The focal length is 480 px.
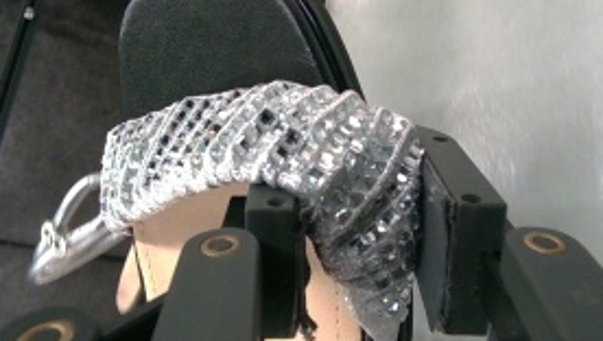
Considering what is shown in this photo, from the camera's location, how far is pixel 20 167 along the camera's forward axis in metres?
1.183

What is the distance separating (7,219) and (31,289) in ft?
0.603

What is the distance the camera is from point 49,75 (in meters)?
1.205

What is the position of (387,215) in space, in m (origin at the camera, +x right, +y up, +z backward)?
(0.016, -0.008, -0.086)

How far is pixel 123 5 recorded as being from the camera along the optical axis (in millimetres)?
1339

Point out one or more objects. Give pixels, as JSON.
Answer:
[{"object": "sandal", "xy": [223, 42]}]

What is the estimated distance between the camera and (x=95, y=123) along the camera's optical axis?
127.0cm

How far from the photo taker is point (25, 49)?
115.4cm

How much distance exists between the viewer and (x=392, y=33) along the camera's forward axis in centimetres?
20.9

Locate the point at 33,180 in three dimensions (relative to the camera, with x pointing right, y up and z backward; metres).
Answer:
(-0.669, -0.023, -1.201)

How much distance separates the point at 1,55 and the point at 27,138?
21.2 cm

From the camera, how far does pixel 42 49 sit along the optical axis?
1196 mm

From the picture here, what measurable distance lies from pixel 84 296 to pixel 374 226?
135.0 centimetres

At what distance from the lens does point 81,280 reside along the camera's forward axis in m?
1.264
